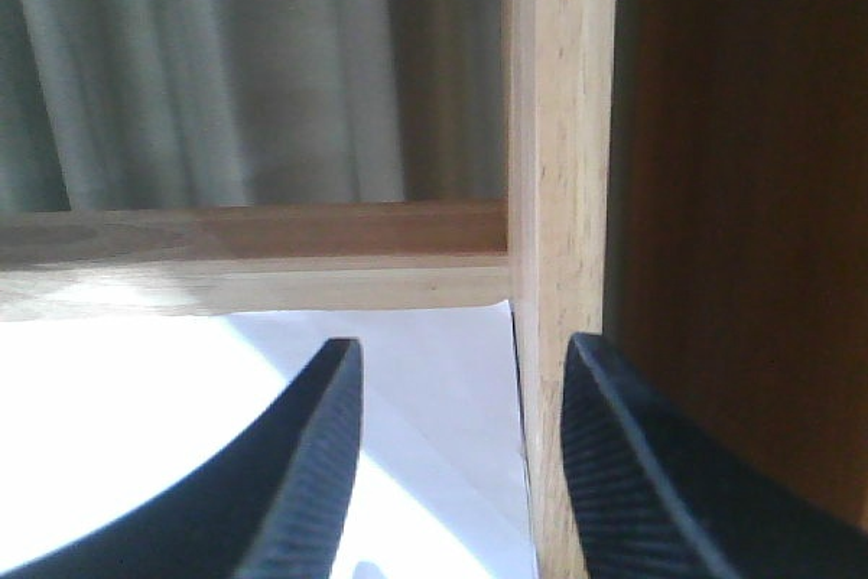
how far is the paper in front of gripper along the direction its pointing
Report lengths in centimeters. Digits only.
16
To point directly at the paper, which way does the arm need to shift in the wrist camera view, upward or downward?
down
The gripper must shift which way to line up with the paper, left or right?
left
